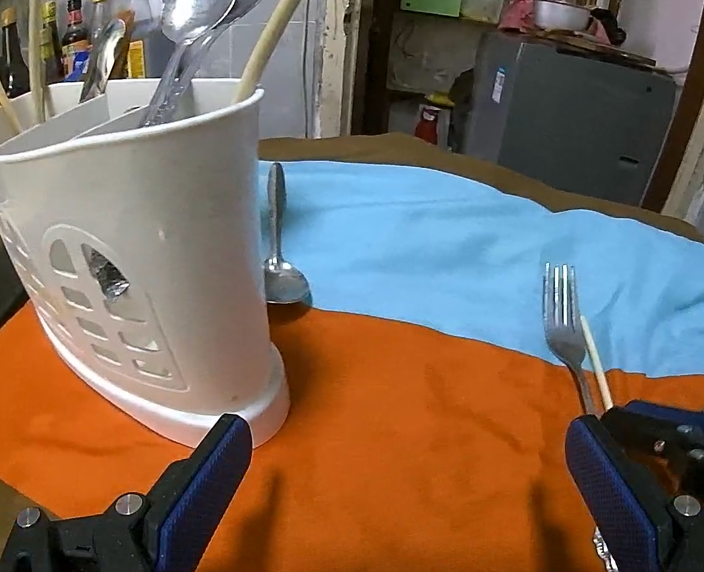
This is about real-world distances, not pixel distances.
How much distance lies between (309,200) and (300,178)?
1.11 inches

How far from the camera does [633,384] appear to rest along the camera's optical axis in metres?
0.181

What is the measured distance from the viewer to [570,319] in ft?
0.699

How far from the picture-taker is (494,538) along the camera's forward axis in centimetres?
12.3

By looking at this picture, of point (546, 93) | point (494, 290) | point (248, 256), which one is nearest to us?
point (248, 256)

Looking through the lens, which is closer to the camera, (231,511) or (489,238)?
(231,511)

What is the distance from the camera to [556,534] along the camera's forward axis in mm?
122

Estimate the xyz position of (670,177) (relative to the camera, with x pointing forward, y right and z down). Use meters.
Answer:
(0.632, 0.651, -0.241)

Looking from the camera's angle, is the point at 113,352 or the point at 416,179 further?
the point at 416,179

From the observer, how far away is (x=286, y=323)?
0.206m

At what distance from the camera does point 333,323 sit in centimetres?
20.7

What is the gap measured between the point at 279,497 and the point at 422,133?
1.560 metres

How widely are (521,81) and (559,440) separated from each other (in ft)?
3.101

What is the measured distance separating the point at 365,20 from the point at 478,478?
74.1cm

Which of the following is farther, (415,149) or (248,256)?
(415,149)

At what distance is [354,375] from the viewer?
7.23 inches

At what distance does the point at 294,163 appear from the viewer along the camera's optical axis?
31.7cm

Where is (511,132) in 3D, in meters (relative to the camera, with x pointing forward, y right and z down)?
(0.932, 0.399, -0.401)

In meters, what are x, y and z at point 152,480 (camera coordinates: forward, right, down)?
(0.138, -0.084, 0.077)

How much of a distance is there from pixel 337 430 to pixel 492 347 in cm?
9.3

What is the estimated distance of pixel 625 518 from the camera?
0.060 m

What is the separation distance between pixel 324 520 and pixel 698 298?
0.293m

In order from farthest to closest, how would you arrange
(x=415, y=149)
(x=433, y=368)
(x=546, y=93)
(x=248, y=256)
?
(x=546, y=93) → (x=415, y=149) → (x=433, y=368) → (x=248, y=256)
